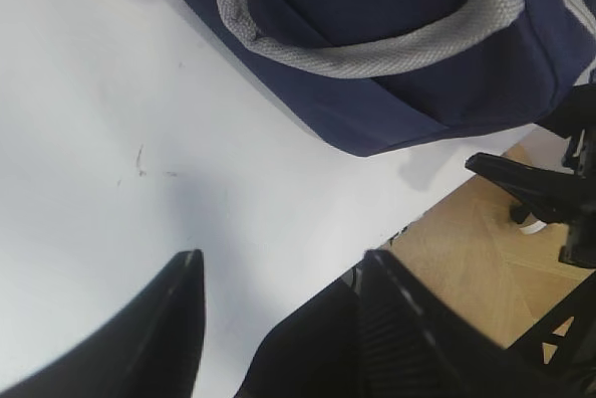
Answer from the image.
the bag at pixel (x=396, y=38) L/R of the jaws: Right
the grey handle separation from fingertips: 11.9 centimetres
the bag depth: 21.0 centimetres
